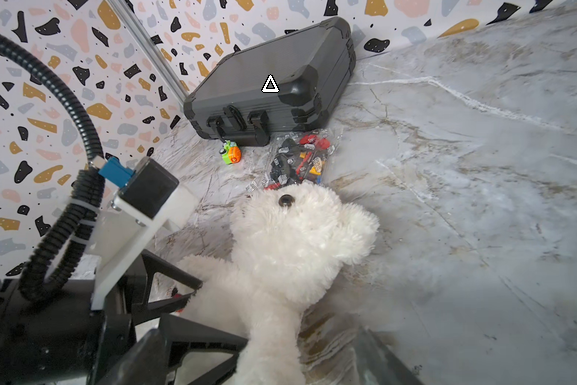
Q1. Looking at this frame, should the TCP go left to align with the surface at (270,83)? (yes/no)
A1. No

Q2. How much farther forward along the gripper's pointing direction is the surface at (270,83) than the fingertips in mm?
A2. Approximately 389 millimeters

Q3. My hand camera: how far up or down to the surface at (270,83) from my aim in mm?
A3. 61 millimeters up

